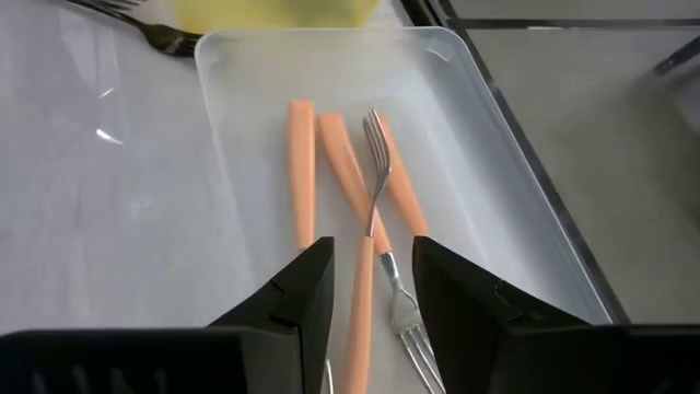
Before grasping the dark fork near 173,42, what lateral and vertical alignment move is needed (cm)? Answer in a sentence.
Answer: Correction is 14.2 cm left and 7.0 cm up.
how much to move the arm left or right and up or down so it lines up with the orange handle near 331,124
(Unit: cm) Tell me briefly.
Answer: 2.3 cm left and 1.2 cm up.
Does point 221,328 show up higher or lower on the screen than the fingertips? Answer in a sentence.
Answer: Point 221,328 is lower in the photo.
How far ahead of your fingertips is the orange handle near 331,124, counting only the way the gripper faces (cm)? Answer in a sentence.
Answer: The orange handle near 331,124 is 16.7 cm ahead.
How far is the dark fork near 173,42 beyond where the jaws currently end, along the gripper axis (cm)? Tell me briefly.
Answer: 19.2 cm along the approach axis.
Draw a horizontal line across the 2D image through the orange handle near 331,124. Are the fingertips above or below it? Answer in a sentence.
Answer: The fingertips appear below the orange handle near 331,124 in the 2D image.
